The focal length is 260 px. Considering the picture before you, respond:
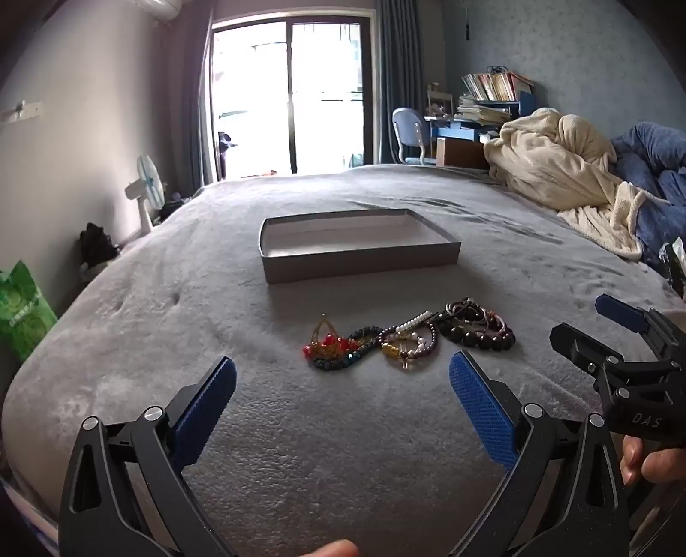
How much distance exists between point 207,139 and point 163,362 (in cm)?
265.9

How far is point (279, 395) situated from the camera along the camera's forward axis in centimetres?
17.4

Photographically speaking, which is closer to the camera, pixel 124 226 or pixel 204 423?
pixel 204 423

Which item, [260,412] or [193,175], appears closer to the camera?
[260,412]

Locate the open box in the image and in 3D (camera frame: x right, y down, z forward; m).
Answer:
(360, 262), at (0.023, -0.028, 0.345)

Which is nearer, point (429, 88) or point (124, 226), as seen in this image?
point (124, 226)

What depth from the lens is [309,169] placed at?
2.74 metres

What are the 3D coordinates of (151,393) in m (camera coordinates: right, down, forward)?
(-0.156, 0.089, 0.159)

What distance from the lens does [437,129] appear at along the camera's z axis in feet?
5.91

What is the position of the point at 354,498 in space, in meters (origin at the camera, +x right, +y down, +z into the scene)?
(0.006, 0.120, 0.112)

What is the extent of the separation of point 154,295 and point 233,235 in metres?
0.23

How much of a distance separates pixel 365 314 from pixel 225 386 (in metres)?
0.20

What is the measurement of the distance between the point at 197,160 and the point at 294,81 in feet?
4.31

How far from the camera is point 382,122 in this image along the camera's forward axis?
2.19 m

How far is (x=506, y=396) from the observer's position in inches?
2.84

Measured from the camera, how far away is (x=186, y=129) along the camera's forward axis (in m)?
1.87

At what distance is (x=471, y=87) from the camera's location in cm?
148.0

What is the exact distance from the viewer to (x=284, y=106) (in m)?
2.34
